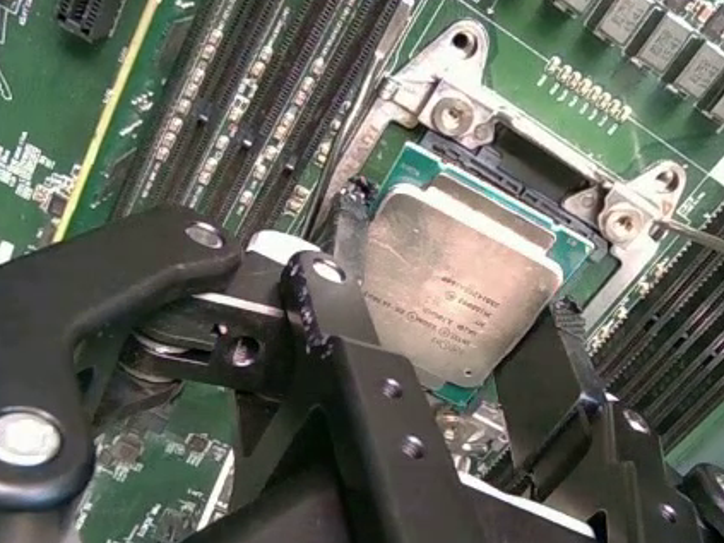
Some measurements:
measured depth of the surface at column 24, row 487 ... 5.9 cm.
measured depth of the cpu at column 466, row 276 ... 14.6 cm.
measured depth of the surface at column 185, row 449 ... 19.2 cm.
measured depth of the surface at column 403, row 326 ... 15.2 cm.
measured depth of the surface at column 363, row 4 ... 13.9 cm.
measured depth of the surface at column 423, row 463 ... 7.6 cm.
